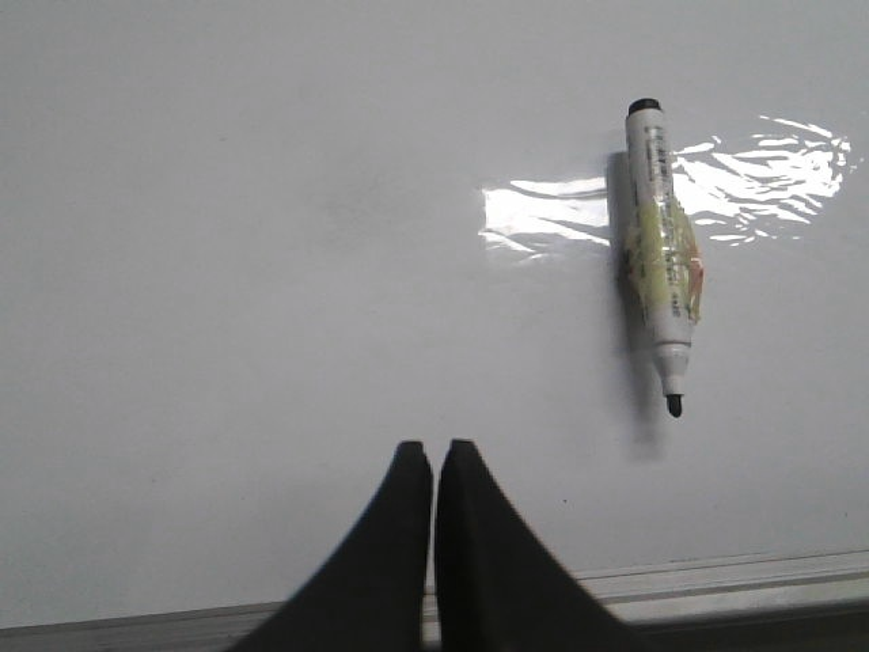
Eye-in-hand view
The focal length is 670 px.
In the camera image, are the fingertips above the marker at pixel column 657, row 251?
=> no
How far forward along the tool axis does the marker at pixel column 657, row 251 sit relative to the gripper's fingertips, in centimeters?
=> 14.4
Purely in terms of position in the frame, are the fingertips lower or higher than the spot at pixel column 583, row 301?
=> lower
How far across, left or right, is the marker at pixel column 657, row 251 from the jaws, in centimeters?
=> right by 8.6
